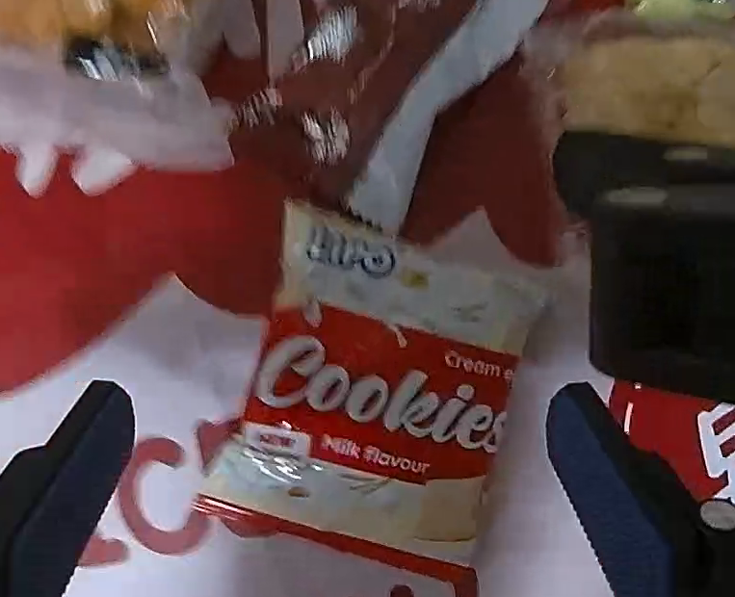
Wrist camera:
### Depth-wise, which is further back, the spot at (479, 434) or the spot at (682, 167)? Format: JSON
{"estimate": "spot at (479, 434)"}

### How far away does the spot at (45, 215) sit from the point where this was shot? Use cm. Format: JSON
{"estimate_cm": 14.7}

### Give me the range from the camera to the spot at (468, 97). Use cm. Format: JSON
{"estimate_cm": 15.7}

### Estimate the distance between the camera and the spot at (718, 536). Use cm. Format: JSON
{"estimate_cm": 7.2}

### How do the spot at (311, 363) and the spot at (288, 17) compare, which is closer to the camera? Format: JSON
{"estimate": "spot at (311, 363)"}

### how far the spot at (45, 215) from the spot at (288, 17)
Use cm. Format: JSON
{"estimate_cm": 9.1}

